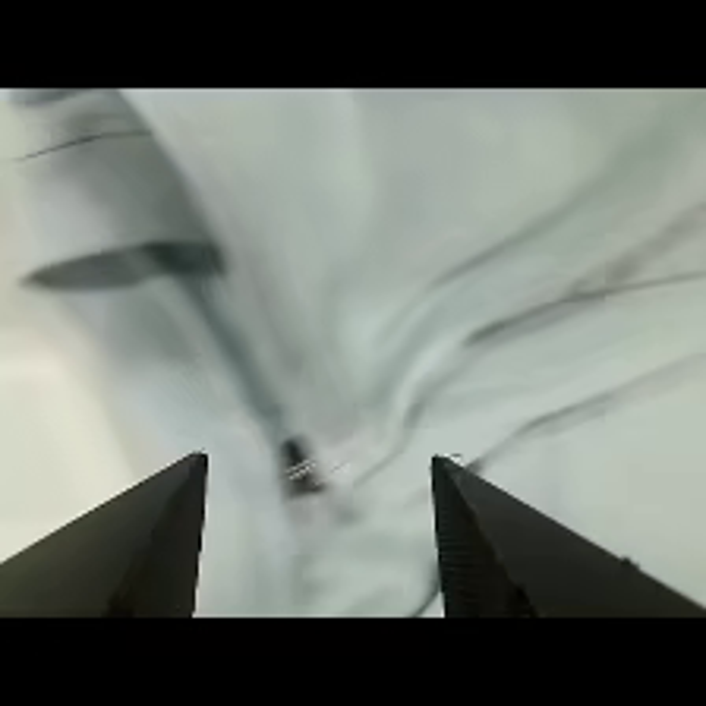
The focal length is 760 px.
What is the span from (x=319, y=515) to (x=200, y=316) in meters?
0.069

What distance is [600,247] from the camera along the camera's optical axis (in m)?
0.207

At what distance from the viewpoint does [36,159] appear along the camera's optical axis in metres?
0.179

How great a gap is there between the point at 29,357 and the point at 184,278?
44 mm

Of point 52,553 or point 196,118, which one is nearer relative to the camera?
point 52,553

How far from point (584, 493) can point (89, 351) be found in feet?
0.496

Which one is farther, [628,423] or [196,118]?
[628,423]

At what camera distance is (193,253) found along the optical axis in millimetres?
191

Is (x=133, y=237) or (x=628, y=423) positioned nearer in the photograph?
(x=133, y=237)

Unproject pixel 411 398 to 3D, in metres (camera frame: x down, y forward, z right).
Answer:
(0.009, 0.213, 0.023)

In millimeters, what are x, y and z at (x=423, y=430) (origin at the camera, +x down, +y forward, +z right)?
(19, 217, 27)

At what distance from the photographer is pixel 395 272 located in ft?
0.657

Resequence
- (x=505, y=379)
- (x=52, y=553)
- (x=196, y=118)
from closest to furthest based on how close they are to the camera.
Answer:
(x=52, y=553)
(x=196, y=118)
(x=505, y=379)

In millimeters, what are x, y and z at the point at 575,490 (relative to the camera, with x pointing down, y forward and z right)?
(38, 232, 75)

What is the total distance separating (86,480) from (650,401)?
0.165m

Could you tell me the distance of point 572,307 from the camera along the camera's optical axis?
21.2cm

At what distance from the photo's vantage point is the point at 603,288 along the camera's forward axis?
21.1 cm

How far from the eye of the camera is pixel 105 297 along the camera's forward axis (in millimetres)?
191

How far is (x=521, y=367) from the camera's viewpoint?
21.5 cm

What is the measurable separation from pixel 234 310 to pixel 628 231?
10.9 centimetres

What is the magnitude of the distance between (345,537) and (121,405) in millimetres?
76

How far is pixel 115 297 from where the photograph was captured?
0.629 ft

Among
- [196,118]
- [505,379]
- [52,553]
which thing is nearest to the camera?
[52,553]
